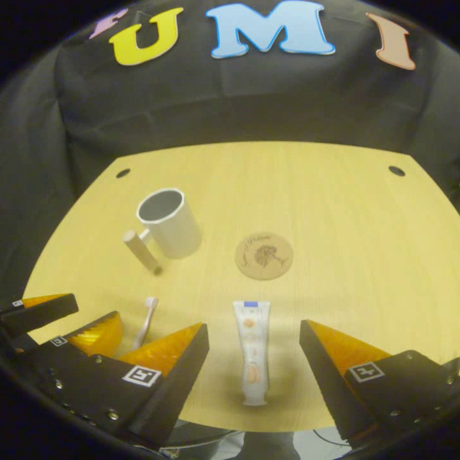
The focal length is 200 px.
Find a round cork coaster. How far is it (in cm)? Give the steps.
Pixel: (265, 250)
Edges: (236, 255), (292, 255)
Span in pixels = 292 - 236 = 56 px
Physical span ≈ 9.2 cm
Depth = focal length × physical span / span in pixels = 200 × 9.2 / 56 = 32.9 cm
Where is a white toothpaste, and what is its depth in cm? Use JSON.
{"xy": [250, 310], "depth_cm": 25.8}
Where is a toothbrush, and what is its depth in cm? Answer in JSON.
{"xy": [151, 302], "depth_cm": 27.3}
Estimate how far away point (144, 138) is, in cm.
58.8
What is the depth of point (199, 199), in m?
0.44
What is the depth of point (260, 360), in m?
0.21
